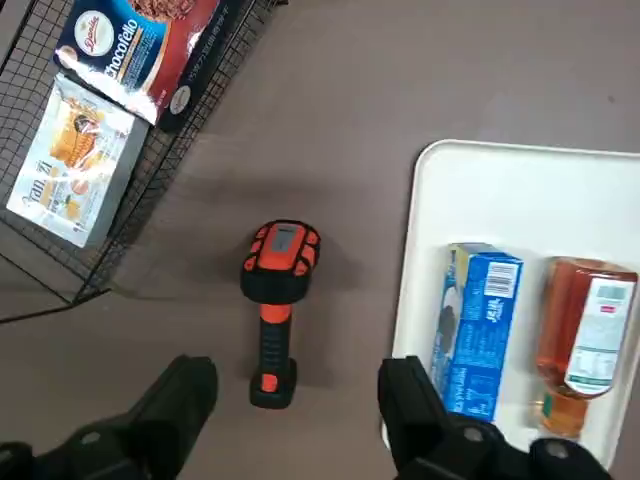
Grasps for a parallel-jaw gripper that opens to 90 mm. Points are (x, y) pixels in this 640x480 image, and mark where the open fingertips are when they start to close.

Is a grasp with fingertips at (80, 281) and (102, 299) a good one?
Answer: Yes

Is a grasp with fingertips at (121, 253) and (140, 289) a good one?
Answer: No

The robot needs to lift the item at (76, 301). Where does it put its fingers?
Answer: [[83, 271], [102, 306]]

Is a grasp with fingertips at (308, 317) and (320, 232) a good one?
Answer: No

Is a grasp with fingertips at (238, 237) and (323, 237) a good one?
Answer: No

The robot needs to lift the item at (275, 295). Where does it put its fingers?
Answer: [[236, 260], [321, 264]]

